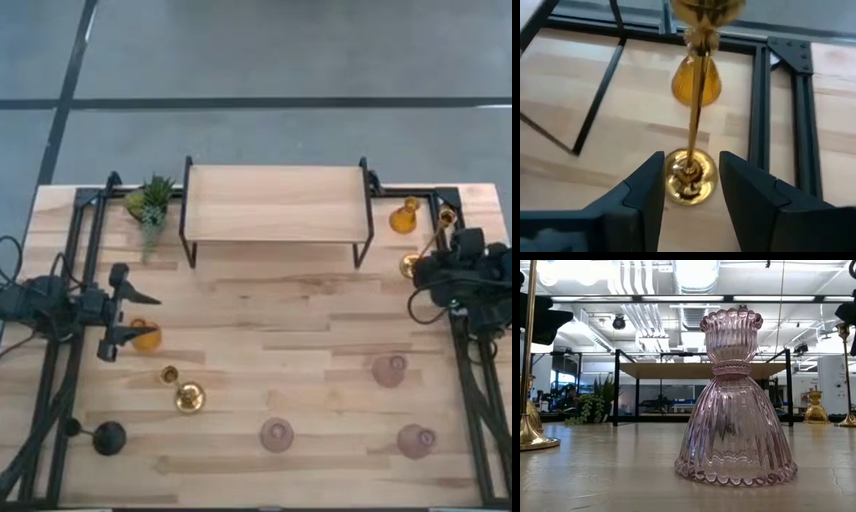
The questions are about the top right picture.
The range from the camera to the spot at (833,49) is 352 millimeters.
The range from the camera to the spot at (793,177) is 260 millimeters.
The range from the camera to the spot at (819,156) is 269 millimeters.
The range from the camera to the spot at (734,71) is 331 millimeters.
The range from the camera to the spot at (826,85) is 322 millimeters.
The range from the camera to the spot at (591,26) is 352 millimeters.
